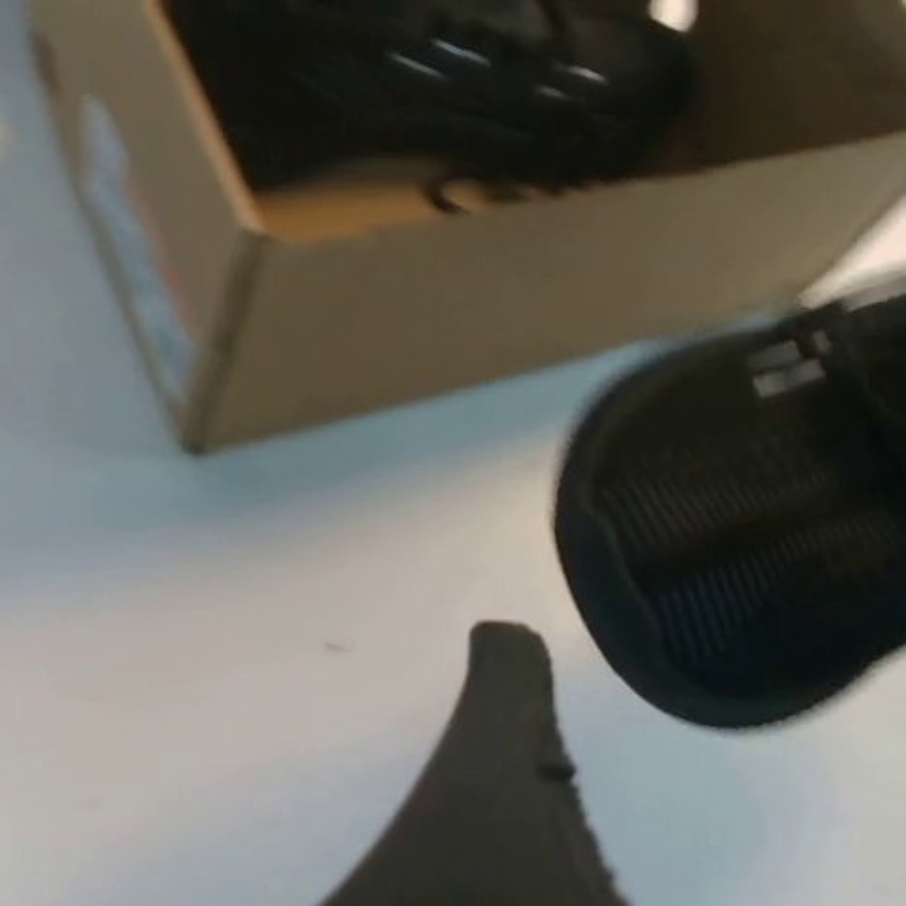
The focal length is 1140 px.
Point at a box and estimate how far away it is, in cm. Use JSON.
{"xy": [325, 301], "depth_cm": 34.7}
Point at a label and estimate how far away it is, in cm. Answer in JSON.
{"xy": [112, 193], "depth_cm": 41.5}
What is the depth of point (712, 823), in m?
0.404
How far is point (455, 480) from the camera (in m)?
0.443
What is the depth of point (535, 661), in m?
0.101
